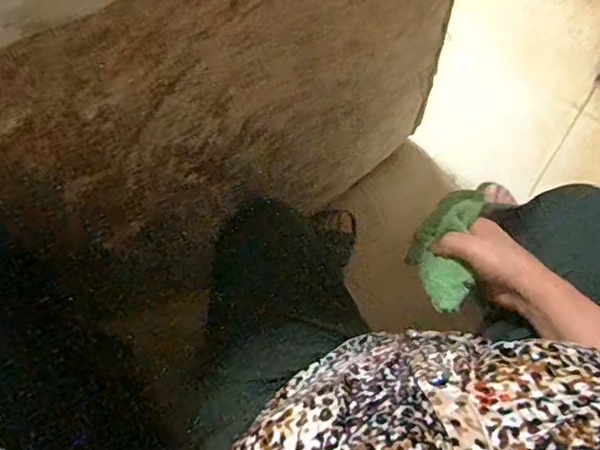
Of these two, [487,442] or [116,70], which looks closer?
[487,442]

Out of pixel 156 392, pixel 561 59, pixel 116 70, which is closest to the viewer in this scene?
pixel 116 70

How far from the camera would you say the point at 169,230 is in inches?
25.12

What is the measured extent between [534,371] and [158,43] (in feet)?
1.156

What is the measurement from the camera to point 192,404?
1.933 feet

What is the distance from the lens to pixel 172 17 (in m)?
0.414

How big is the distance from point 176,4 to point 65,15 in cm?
7.6

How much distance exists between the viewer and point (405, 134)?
987 mm

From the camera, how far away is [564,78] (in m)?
1.115

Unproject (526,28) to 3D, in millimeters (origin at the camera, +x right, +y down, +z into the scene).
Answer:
(488, -425, 1130)

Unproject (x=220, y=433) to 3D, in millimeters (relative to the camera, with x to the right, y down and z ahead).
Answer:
(-82, 219, 595)

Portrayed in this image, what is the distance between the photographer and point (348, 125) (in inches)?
31.09

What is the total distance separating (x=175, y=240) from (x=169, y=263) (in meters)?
0.026

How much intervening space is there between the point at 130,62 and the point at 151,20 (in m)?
0.046

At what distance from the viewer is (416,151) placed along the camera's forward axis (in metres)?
1.081

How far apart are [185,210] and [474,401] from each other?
44.6 centimetres

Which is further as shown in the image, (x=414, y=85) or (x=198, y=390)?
(x=414, y=85)

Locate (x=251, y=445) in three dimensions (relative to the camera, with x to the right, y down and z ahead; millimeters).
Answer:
(-26, 123, 314)

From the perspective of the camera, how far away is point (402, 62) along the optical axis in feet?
2.429

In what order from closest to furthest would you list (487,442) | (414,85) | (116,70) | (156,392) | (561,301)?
(487,442) → (116,70) → (561,301) → (156,392) → (414,85)

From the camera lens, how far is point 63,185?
0.552 meters

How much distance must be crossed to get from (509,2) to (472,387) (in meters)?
1.067

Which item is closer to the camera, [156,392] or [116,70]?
[116,70]
